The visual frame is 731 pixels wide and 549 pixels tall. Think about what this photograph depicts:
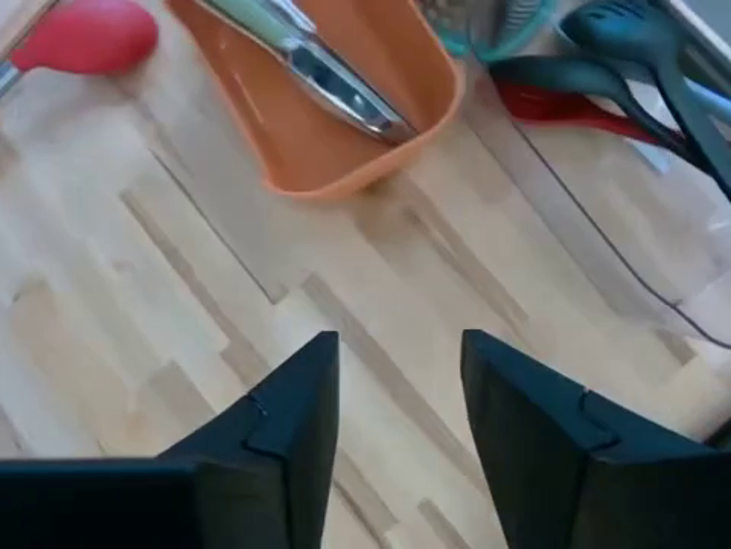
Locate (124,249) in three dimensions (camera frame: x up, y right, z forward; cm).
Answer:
(2.1, -19.6, 40.1)

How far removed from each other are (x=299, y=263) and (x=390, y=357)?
4.01 inches

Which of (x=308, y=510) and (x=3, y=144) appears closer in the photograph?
(x=308, y=510)

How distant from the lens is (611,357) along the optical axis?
368mm

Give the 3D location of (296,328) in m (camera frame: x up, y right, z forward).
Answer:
(-0.042, -0.054, 0.386)

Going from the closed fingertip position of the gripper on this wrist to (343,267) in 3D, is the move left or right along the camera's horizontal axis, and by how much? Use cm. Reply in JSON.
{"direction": "left", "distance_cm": 2.7}

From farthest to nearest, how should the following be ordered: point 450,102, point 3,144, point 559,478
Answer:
1. point 3,144
2. point 450,102
3. point 559,478

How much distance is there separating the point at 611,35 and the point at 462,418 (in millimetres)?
288

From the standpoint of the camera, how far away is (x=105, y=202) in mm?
406

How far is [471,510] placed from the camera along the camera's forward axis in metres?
0.365

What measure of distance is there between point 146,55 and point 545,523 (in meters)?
0.458

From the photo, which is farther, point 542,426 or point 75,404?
point 75,404

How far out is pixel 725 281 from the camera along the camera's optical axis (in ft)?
1.207

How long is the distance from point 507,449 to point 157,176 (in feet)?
1.284

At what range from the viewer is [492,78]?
368 millimetres

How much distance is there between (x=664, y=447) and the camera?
0.061m

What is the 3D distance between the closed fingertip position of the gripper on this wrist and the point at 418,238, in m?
0.283

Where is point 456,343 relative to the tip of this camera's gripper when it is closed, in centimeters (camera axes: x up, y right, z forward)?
(-3.5, 5.8, 26.8)

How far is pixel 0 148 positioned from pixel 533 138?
1.455 feet

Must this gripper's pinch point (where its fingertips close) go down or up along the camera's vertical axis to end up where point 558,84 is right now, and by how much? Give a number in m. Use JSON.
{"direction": "up", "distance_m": 0.144}

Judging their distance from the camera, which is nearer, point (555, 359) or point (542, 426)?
point (542, 426)

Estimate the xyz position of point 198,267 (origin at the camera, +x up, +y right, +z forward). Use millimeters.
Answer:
(6, -133, 396)

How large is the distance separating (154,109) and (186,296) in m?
0.160

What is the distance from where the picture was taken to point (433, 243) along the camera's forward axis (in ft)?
1.265

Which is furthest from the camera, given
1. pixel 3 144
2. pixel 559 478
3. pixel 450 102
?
pixel 3 144

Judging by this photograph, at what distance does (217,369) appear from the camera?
387 mm

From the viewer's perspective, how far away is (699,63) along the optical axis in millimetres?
362
